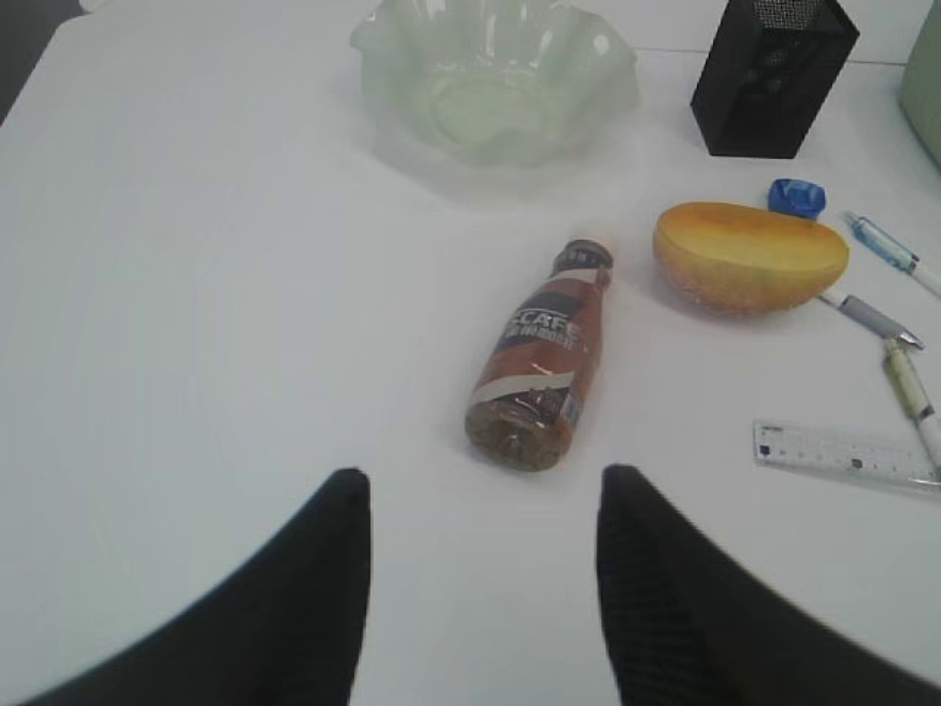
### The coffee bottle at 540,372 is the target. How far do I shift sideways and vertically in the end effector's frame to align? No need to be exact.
right 3 cm; down 8 cm

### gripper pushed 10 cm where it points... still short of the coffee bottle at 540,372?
yes

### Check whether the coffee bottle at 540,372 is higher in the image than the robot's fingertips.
yes

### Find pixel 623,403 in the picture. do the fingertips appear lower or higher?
lower

